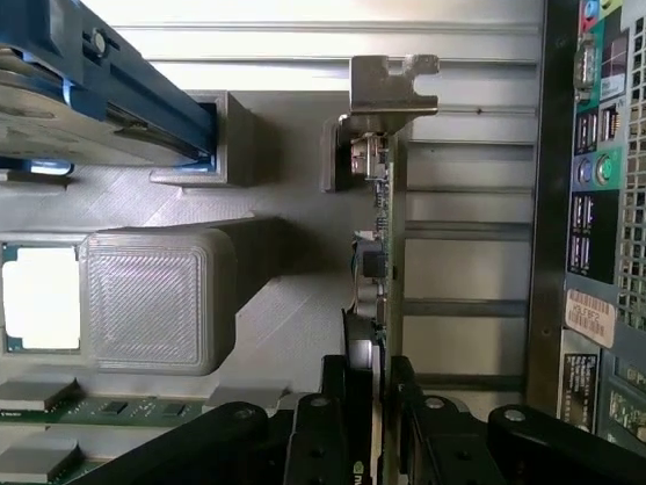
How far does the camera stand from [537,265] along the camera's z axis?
0.691 ft

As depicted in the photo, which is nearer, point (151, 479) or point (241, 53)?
point (151, 479)

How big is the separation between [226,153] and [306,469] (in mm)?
136

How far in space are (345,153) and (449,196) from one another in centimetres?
6.6

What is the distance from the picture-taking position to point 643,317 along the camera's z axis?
0.156 meters

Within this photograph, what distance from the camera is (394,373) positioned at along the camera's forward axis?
0.444 ft

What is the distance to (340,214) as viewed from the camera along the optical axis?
0.224m

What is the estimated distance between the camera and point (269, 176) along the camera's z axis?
22.5cm

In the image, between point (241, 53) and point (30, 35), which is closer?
point (30, 35)

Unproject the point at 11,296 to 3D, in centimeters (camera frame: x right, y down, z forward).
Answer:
(-15.1, 2.6, 22.1)

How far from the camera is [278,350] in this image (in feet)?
0.758

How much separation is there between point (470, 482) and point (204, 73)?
8.53 inches

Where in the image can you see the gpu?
(383, 190)

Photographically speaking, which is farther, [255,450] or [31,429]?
[31,429]

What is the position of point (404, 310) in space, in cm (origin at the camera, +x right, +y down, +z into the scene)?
(4.2, 3.5, 23.5)

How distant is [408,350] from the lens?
0.776 feet

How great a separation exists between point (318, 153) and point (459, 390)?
0.142 meters

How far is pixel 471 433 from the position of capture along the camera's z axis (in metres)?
0.093
